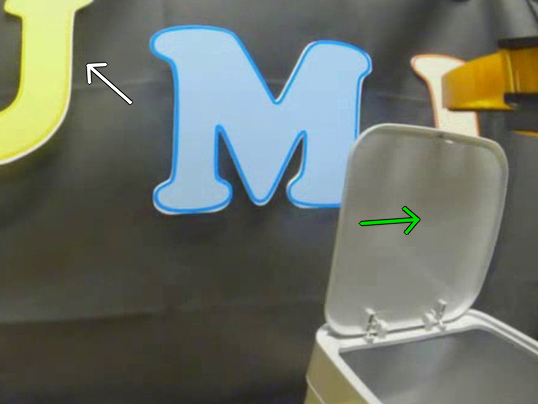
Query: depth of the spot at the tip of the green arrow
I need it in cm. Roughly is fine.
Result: 35
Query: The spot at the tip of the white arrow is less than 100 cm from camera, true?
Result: Yes.
